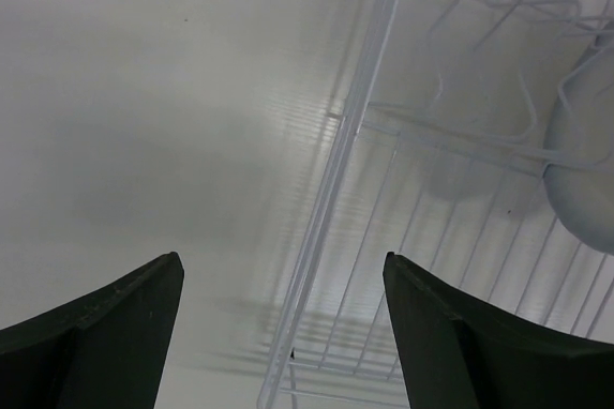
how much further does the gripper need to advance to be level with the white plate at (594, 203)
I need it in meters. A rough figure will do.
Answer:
0.09
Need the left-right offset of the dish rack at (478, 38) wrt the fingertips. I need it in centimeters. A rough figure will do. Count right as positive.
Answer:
14
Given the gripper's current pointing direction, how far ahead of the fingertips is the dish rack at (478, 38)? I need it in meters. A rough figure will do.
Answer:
0.21
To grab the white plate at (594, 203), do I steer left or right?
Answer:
right
